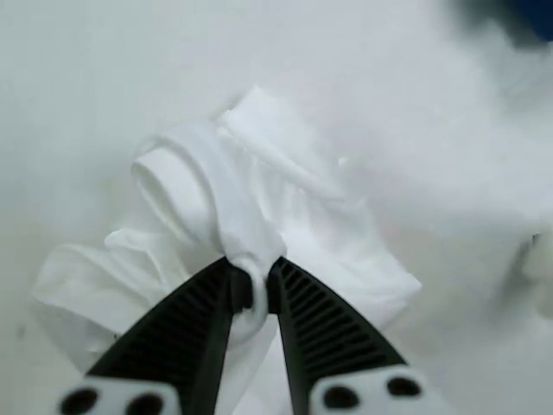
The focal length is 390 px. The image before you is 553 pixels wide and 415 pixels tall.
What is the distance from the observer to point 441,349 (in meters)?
0.209

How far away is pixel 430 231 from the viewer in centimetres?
20.7

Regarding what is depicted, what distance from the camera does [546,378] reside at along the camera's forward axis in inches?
8.13

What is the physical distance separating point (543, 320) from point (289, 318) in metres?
0.179

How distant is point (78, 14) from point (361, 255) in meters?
0.202

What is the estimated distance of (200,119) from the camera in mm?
212

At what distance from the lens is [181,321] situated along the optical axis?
9.3cm

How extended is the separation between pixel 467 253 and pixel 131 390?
0.186 meters

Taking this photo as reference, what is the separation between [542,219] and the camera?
204 mm

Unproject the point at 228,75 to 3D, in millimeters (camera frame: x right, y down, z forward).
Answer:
(-26, -71, 211)

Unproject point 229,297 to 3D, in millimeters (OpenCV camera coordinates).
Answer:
(-13, 25, 108)

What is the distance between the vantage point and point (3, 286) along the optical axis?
8.72 inches

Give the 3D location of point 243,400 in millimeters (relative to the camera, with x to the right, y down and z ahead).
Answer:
(-18, 106, 216)

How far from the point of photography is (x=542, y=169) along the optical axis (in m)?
0.202

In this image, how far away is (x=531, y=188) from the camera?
0.667 ft

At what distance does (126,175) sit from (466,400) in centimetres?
22.1

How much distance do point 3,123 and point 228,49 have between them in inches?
5.26

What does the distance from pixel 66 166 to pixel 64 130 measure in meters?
0.020
